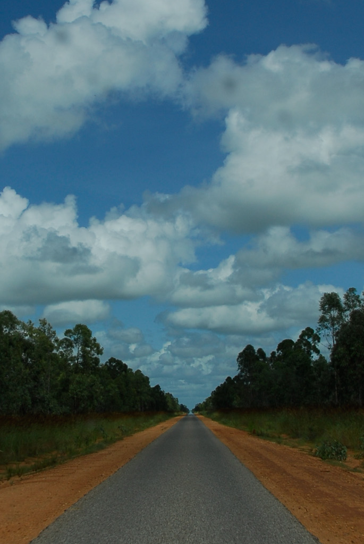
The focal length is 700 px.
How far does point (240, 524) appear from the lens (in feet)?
30.8

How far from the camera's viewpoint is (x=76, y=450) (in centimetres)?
2791

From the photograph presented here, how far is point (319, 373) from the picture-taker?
81.6 meters

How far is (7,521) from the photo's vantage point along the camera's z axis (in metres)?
9.92

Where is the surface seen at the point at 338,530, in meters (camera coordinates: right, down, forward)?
(1.93, 3.25, 9.10)

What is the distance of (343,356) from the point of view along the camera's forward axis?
216 ft

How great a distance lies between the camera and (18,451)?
23109mm

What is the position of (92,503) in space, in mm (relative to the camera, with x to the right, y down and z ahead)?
(-1499, 3838, 11612)

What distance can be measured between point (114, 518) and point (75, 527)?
0.81 metres

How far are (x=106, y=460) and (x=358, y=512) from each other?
13.2 m

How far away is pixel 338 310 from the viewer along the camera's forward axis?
6769 centimetres

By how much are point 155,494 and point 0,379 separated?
35968mm

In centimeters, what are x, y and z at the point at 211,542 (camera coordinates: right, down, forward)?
(31, 308, 815)

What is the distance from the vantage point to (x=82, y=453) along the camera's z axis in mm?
26877

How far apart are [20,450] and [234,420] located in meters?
59.3

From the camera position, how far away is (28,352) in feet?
211
